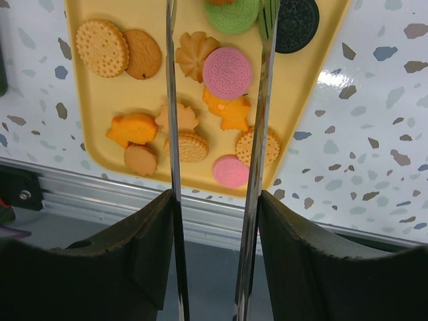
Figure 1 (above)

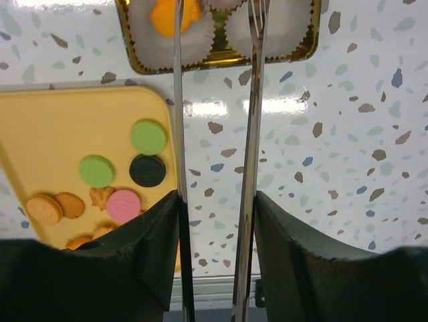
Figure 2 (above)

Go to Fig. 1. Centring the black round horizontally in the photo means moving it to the left.
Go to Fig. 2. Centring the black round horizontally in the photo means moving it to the right.
